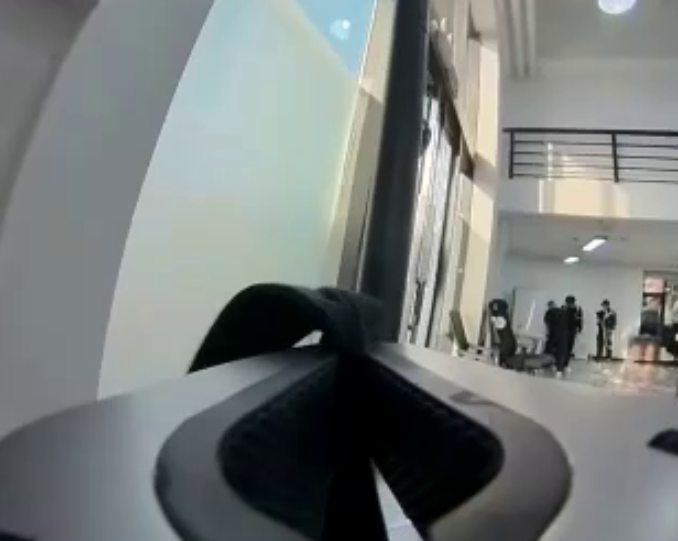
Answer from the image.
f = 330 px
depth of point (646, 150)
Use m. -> 3.51 metres
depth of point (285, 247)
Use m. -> 1.03 metres
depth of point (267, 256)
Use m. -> 0.97 metres
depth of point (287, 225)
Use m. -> 1.02 metres
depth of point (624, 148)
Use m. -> 3.67 metres
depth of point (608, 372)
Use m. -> 5.00 metres
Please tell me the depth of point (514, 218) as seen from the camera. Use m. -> 4.58 metres
